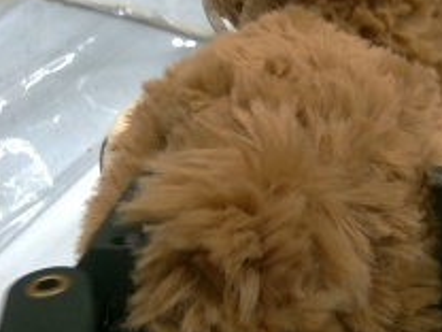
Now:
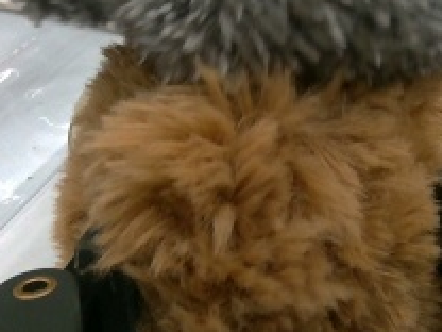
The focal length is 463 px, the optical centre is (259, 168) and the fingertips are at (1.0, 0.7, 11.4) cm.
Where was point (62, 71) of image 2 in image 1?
[115, 59]
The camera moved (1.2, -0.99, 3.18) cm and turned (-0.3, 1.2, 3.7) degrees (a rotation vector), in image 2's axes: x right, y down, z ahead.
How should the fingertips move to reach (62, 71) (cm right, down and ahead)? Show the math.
Same point in image 1: (115, 59)
Lens distortion: small
Corrected for the turn = (115, 59) rotated by (0.3, -1.2, -3.7) degrees = (97, 66)
Shift in x = 97 − 62 = 35 px
Pixels from centre = 97 − 259 = -162 px
Depth = (focal length × move right − pixels from centre × move ahead) / shift = (463 × 1.2 − (-162) × 3.18) / 35 = (555.6 − (-515.16)) / 35 = 1070.76 / 35 = 30.6 cm
Right of the camera = (x − centre x) × depth / focal length = (62 − 259) × 30.6 / 463 = -13.0 cm
Down from the camera = (y − centre y) × depth / focal length = (71 − 168) × 30.6 / 463 = -6.4 cm
Offset = (right, down, depth) − fingertips = (-13.0, -6.4, 30.6) − (1.0, 0.7, 11.4) = (-14.0, -7.1, 19.2) cm
Would the fingertips close on that exact spot? no
